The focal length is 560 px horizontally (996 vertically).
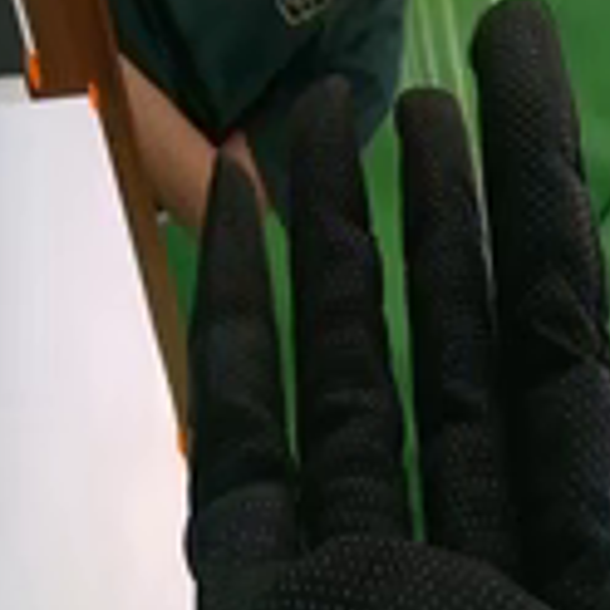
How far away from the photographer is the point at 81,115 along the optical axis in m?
0.38

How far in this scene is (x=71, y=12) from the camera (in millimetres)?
393

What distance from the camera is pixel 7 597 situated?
0.828 feet

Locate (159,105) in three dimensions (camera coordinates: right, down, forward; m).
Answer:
(-0.186, -0.148, 0.778)

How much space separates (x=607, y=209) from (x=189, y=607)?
3.809 ft

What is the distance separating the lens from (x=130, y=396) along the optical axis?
370 mm

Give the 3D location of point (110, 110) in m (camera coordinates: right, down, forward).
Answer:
(-0.133, -0.077, 0.419)

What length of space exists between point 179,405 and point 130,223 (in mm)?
81

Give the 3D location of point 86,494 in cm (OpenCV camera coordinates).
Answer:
(-11.0, 5.5, 31.2)

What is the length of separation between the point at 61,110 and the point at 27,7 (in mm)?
35

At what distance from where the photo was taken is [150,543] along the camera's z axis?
1.180 ft

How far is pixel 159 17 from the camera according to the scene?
78.3 cm

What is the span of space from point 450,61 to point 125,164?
97.2 cm

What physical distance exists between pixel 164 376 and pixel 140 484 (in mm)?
66

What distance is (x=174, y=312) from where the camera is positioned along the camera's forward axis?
455 mm

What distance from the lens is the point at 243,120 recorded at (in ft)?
2.75

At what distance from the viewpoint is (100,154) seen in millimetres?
393

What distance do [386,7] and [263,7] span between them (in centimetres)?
18.7
